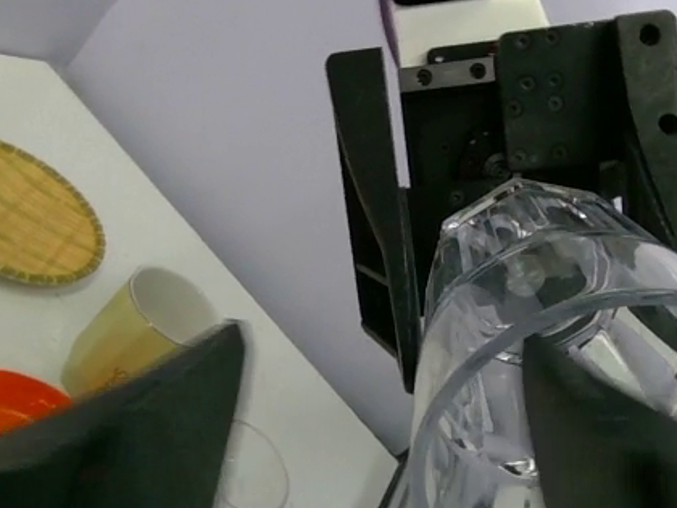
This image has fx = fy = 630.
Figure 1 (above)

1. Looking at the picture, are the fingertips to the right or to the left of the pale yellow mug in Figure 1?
right
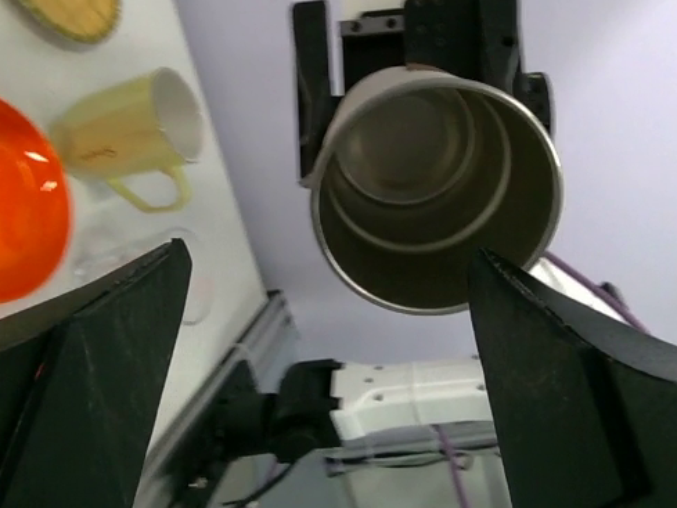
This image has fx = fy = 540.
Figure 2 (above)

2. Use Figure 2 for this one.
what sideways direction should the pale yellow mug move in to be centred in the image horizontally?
right
